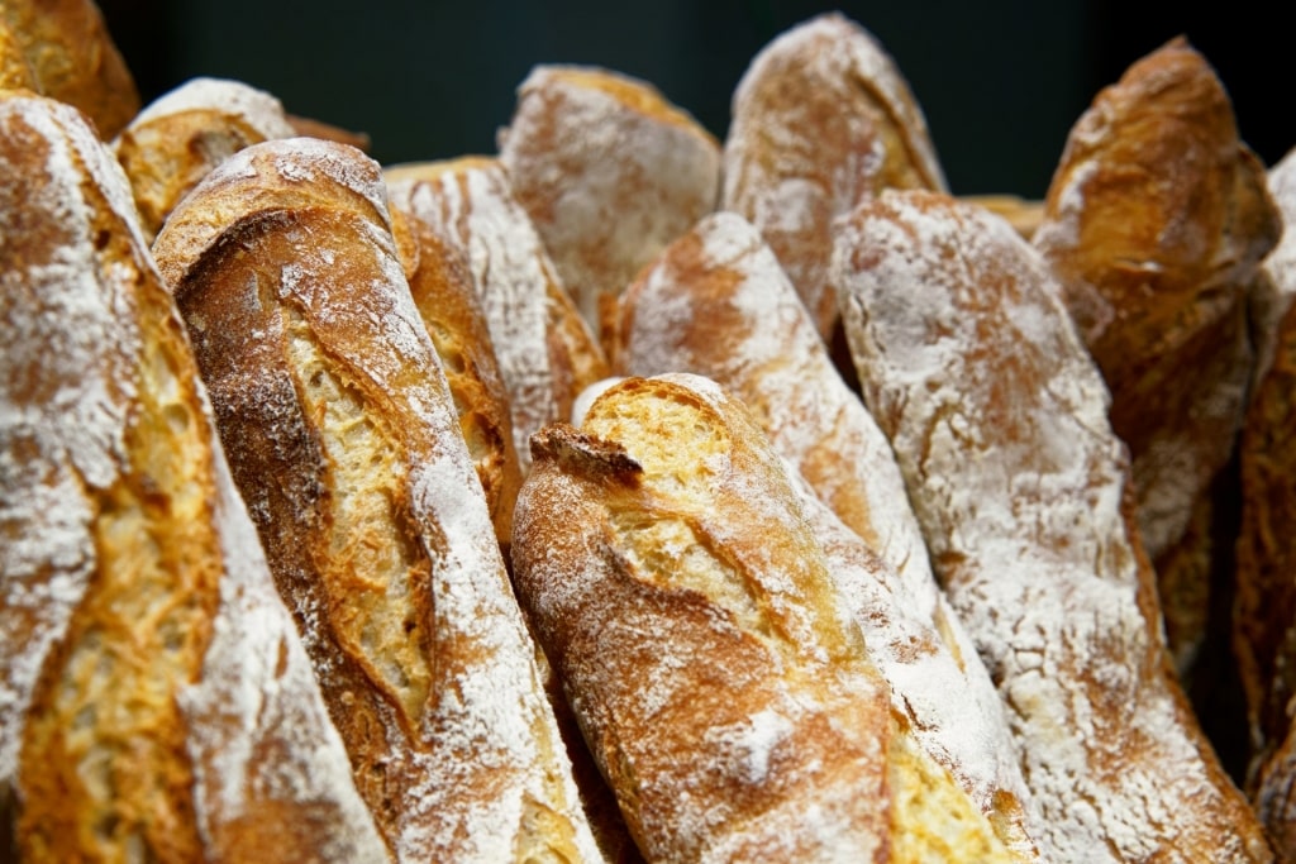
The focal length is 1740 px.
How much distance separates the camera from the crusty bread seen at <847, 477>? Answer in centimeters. 59.0
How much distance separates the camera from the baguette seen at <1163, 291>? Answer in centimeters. 64.7
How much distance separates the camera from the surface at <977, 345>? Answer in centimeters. 60.3
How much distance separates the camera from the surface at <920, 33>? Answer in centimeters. 94.1
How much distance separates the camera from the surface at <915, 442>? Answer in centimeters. 60.4
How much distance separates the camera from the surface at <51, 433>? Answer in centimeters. 43.7
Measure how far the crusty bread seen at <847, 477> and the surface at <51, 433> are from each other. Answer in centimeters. 26.6
